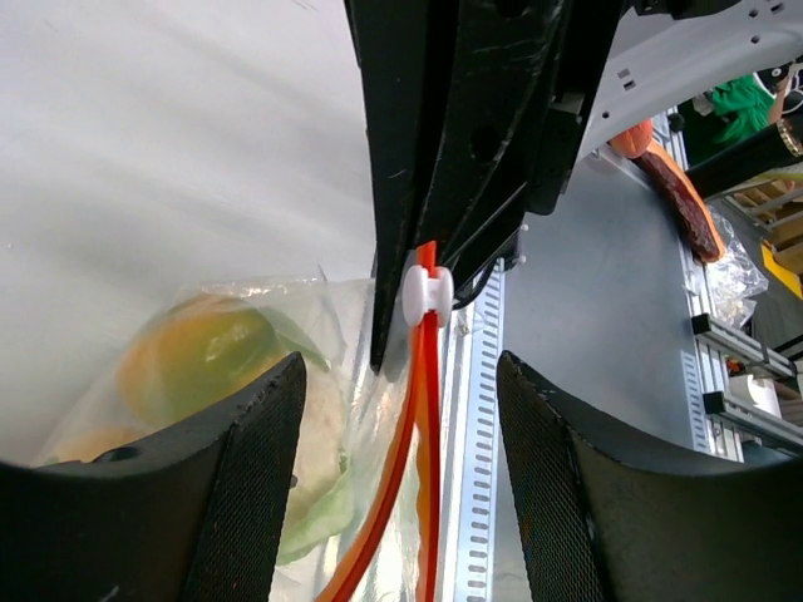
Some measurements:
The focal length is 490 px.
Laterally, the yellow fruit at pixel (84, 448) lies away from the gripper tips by 18 cm to the left.
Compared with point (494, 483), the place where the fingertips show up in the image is higher.
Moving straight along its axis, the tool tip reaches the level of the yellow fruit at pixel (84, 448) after 3 cm.
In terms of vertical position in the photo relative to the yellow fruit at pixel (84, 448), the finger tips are further up.
